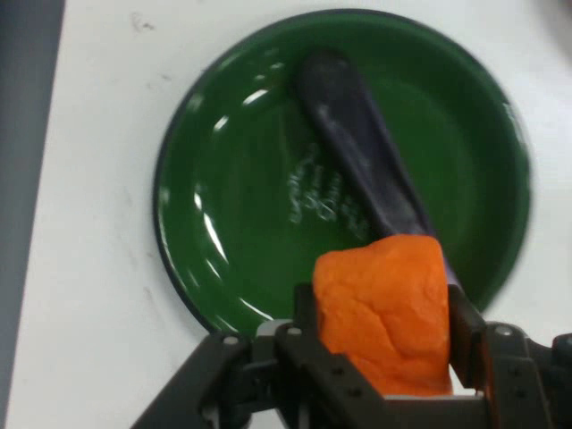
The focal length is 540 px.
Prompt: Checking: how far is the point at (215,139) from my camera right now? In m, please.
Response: That's 0.364 m.

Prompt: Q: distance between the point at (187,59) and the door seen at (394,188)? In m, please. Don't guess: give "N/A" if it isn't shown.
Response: N/A

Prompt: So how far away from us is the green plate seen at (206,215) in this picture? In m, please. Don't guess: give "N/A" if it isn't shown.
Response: Maybe 0.362 m.

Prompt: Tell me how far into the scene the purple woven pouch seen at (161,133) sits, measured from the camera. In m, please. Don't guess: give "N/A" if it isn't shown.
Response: N/A

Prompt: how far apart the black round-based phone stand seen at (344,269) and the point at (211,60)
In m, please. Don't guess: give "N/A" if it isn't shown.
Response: N/A

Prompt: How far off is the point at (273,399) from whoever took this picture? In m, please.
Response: Around 0.136 m.

